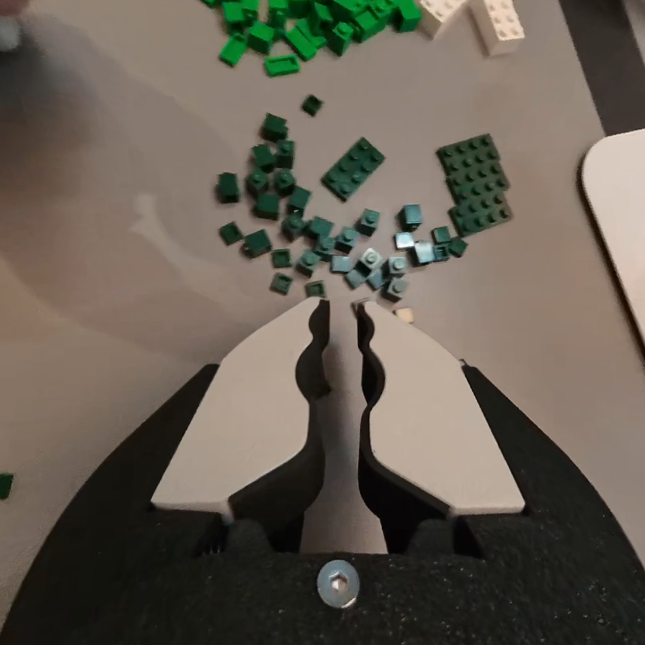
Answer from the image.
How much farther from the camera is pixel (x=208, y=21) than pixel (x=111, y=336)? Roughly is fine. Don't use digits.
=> Three centimetres
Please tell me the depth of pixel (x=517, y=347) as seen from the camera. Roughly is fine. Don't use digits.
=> Eighteen centimetres
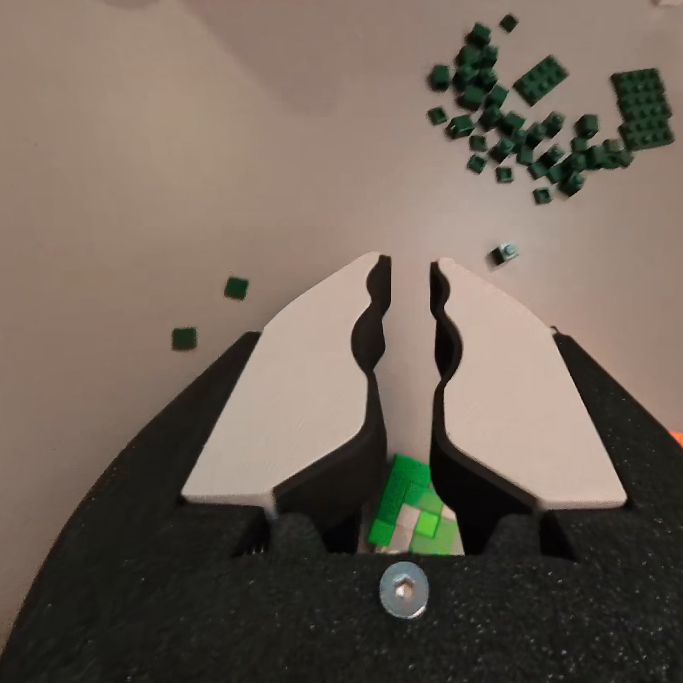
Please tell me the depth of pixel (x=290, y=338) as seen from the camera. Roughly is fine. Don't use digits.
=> Ten centimetres
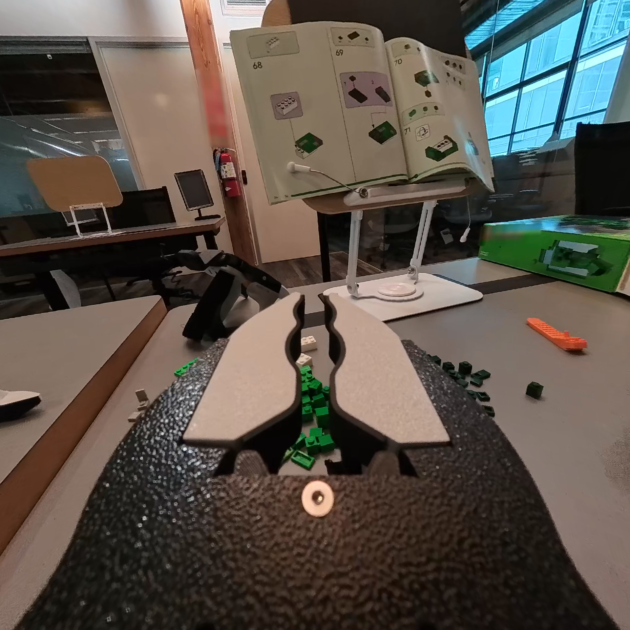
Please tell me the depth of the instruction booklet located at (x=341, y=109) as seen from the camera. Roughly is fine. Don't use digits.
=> Thirty-one centimetres
